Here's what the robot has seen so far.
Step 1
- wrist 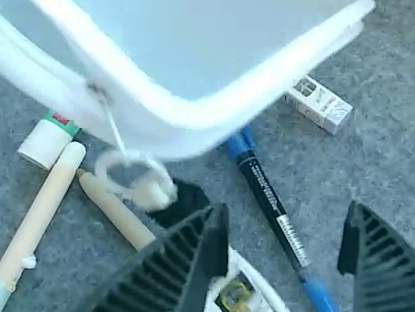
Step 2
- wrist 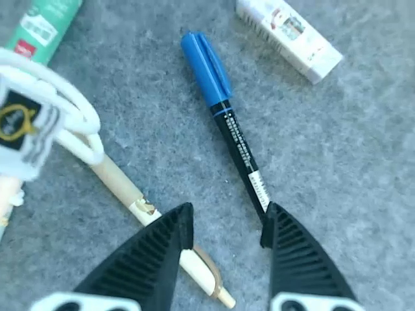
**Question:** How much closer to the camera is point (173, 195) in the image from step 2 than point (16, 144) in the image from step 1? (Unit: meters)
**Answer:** 0.113m.

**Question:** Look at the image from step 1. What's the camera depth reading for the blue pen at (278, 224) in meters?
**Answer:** 0.229m.

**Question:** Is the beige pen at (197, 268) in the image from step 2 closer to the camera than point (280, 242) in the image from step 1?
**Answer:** Yes.

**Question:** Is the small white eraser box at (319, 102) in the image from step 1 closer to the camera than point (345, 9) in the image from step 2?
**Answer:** No.

